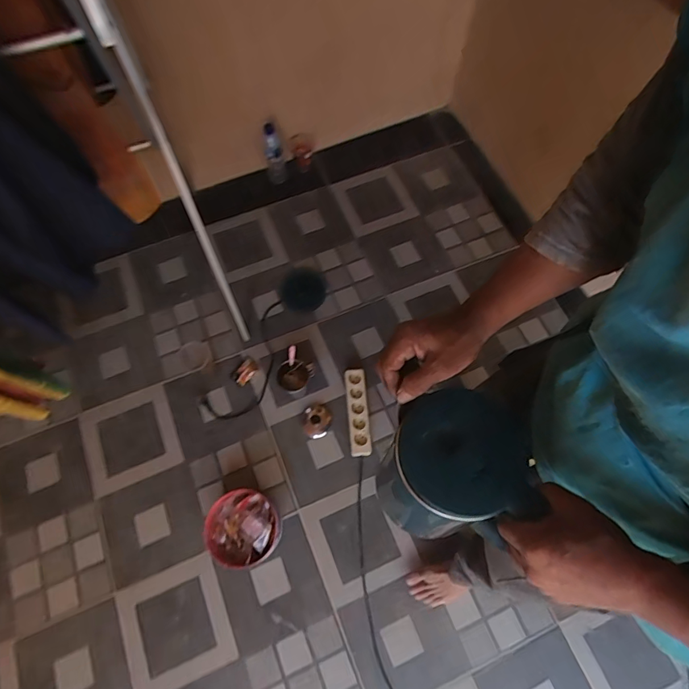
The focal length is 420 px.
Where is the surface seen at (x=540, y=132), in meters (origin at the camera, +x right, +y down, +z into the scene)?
(0.555, -0.601, 1.198)

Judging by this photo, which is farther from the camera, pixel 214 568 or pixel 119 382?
pixel 119 382

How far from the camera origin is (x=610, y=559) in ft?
1.111

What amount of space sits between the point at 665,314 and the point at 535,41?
1.216 metres

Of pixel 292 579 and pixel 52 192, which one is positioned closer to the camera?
pixel 52 192

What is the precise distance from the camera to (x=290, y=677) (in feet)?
3.172

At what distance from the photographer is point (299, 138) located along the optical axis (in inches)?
53.94

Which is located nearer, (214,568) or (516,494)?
(516,494)

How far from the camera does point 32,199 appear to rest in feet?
1.994

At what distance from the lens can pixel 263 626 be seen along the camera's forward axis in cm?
100.3

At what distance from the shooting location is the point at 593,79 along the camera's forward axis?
114.3 centimetres

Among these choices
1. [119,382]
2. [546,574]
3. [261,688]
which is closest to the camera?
[546,574]

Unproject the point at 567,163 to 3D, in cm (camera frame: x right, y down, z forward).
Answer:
(63.6, -51.6, 120.5)

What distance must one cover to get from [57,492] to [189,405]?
0.375m

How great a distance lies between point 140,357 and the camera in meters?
1.217

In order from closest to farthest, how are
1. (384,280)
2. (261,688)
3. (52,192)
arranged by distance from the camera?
(52,192) < (261,688) < (384,280)

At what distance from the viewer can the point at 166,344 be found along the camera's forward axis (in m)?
1.238

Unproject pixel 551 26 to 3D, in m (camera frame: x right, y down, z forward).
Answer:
(0.538, -0.826, 1.098)

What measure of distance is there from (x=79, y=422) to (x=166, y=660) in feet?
2.043

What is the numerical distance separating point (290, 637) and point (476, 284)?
1.100 m

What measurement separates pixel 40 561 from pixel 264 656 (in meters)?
0.588

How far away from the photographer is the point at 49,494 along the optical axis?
106.7cm

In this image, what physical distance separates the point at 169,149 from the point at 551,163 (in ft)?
3.359
